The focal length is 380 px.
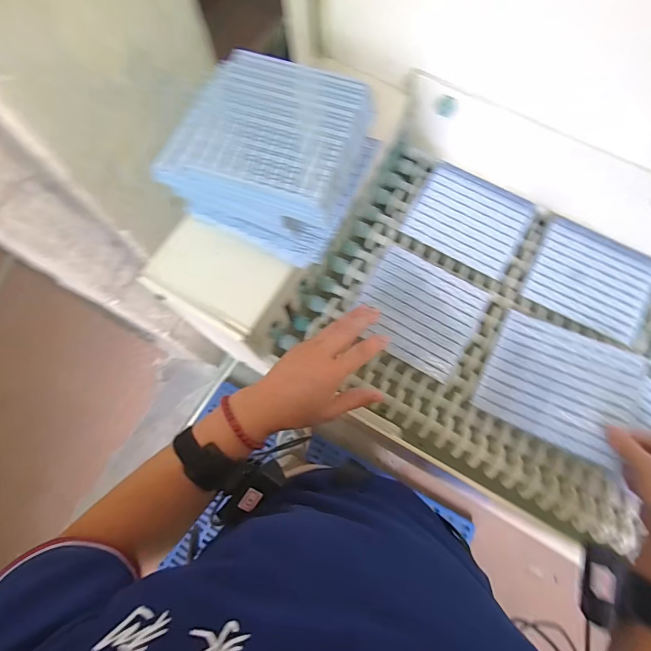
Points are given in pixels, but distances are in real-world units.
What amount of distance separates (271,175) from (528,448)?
0.450m

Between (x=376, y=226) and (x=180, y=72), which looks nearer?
(x=376, y=226)

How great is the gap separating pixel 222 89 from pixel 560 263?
1.639 feet

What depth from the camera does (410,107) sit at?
0.534 metres

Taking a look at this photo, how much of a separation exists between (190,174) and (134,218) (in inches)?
15.26

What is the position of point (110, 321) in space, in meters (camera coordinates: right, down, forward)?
(-0.889, -0.016, 1.641)

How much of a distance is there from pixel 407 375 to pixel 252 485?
0.244 meters

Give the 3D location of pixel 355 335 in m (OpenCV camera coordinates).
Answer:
(0.031, 0.010, 0.376)

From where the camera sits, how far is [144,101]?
24.89 inches

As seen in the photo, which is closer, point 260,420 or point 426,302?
point 260,420

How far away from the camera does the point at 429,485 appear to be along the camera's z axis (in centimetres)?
135.0

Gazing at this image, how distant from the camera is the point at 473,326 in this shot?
51.9cm

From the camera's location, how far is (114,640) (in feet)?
0.560

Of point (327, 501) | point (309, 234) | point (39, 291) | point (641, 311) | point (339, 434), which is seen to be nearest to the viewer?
point (327, 501)

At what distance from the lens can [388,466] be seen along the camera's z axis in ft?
4.434

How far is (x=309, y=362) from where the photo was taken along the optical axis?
0.369 meters

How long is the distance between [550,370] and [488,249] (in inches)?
7.67

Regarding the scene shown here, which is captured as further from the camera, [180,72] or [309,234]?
[180,72]

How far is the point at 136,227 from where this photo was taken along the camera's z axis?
74.1cm

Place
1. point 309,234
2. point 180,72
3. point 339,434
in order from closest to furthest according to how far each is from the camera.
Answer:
point 309,234 → point 180,72 → point 339,434

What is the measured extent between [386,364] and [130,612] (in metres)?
0.387

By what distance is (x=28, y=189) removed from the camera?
55.3 centimetres

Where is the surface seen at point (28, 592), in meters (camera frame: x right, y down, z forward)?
(-0.181, 0.163, 0.242)
